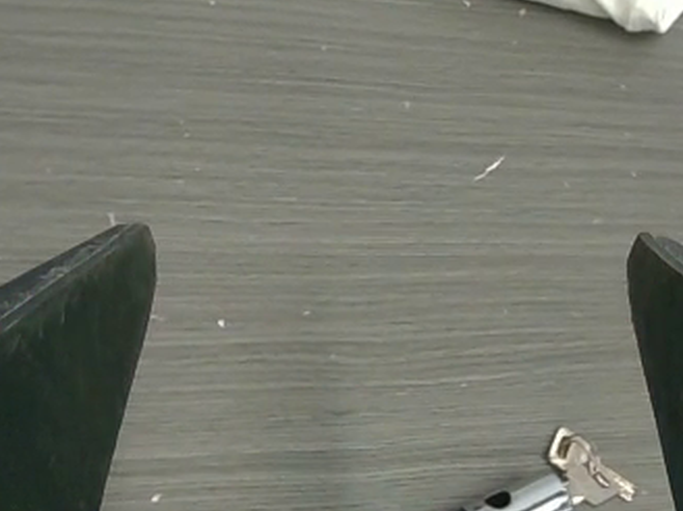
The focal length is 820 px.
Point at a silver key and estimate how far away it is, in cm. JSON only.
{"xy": [592, 482], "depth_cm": 33.8}
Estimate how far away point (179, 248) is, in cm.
35.9
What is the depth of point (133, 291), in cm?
13.8
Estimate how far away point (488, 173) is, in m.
0.423
